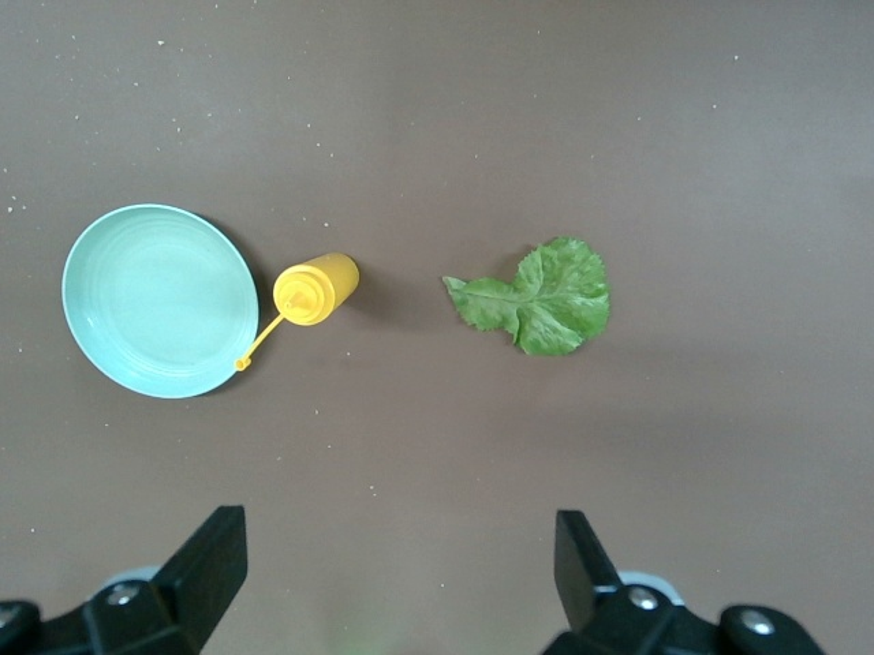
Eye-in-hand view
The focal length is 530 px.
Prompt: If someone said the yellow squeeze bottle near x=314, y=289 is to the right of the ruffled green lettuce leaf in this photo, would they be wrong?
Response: Yes.

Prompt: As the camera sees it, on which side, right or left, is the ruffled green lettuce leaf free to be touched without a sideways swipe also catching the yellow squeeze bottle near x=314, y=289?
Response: Right.

